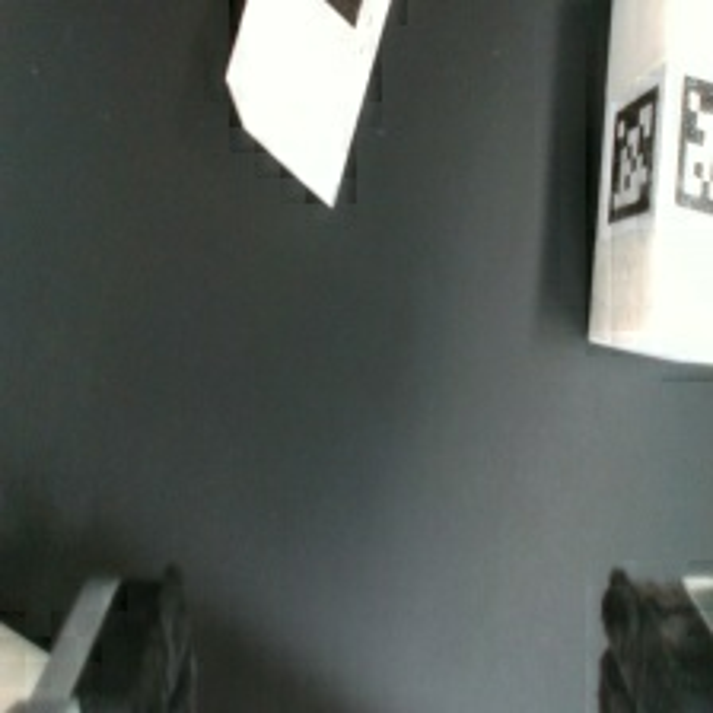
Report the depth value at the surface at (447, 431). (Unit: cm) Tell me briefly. Looks like 15.9 centimeters.
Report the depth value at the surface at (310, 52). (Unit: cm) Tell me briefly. Looks like 12.4 centimeters.
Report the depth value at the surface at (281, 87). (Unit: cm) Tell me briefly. Looks like 12.3 centimeters.
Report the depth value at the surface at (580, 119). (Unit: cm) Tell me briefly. Looks like 16.3 centimeters.
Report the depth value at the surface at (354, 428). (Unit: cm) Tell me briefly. Looks like 15.6 centimeters.
